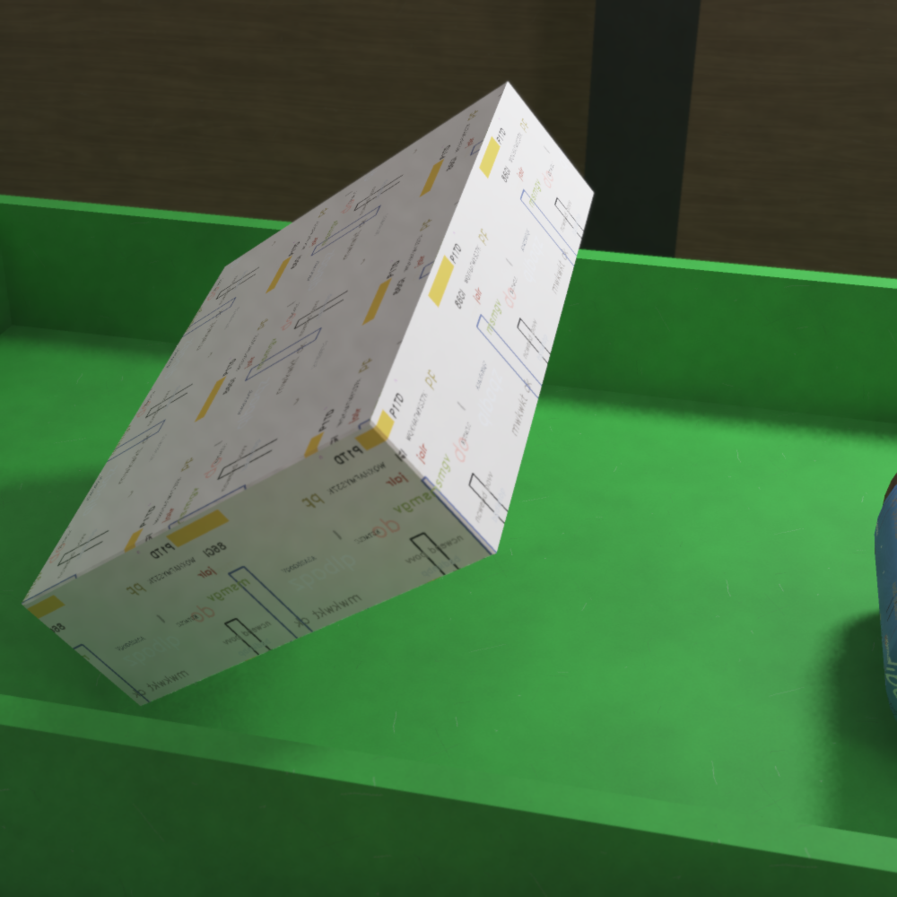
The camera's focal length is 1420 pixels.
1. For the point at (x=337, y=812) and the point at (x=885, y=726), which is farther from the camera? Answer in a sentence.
The point at (x=885, y=726) is further away.
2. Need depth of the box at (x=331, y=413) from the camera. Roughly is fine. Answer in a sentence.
The box at (x=331, y=413) sits about 42 centimeters away.
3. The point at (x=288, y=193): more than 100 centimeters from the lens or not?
Yes.
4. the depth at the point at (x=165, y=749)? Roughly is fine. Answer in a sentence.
I'd say 39 centimeters.
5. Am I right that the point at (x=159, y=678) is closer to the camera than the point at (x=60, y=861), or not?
No.
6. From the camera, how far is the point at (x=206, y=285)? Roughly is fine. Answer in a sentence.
That's 76 centimeters.
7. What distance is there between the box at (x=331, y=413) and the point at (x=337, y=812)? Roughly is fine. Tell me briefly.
Around 11 centimeters.
